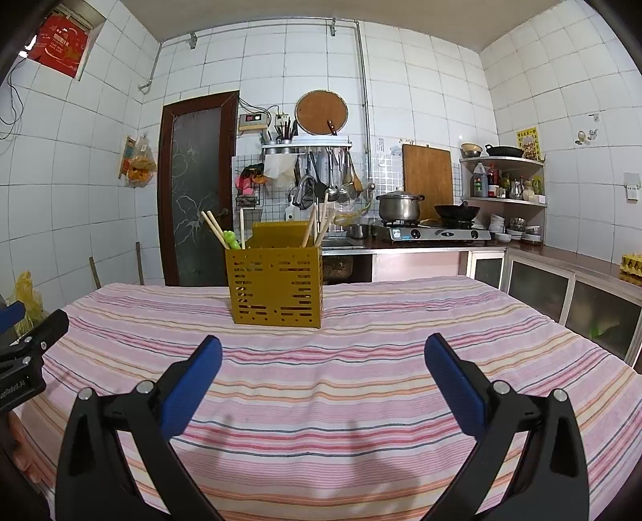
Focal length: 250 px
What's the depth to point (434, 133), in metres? Around 1.637 m.
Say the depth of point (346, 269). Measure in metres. Around 1.278 m.
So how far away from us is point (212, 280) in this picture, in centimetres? Around 173.6 cm.
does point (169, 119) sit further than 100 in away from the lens No.
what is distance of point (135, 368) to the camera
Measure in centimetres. Around 23.6 cm.
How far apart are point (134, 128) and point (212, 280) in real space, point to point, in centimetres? Around 145.1 cm.
